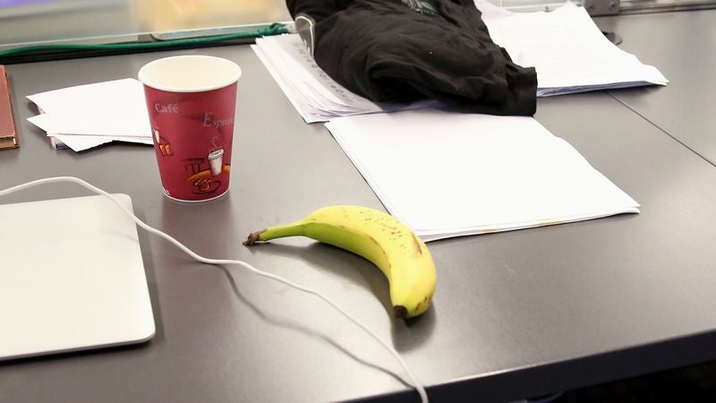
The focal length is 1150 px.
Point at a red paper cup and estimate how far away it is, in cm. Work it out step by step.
Pixel: (192, 124)
Edges: (187, 55), (196, 201)
Apparent size = √((196 − 187)² + (201 − 55)²) = 146 px
Actual size ≈ 11.7 cm
Depth = focal length × actual size / apparent size = 1150 × 11.7 / 146 = 92.2 cm
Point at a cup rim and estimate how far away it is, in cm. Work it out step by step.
Pixel: (175, 89)
Edges: (137, 74), (241, 73)
Apparent size = √((241 − 137)² + (74 − 73)²) = 104 px
Actual size ≈ 8.4 cm
Depth = focal length × actual size / apparent size = 1150 × 8.4 / 104 = 92.9 cm
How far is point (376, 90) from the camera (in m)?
1.109
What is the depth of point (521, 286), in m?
0.863
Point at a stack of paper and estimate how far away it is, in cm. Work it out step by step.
Pixel: (473, 171)
Edges: (326, 125), (637, 203)
Apparent size = √((637 − 326)² + (203 − 125)²) = 321 px
Actual size ≈ 28.0 cm
Depth = focal length × actual size / apparent size = 1150 × 28.0 / 321 = 100.3 cm
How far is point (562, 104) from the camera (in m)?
1.173
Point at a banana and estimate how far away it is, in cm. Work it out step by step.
Pixel: (370, 246)
Edges: (254, 232), (435, 282)
Apparent size = √((435 − 254)² + (282 − 232)²) = 188 px
Actual size ≈ 14.1 cm
Depth = focal length × actual size / apparent size = 1150 × 14.1 / 188 = 86.2 cm
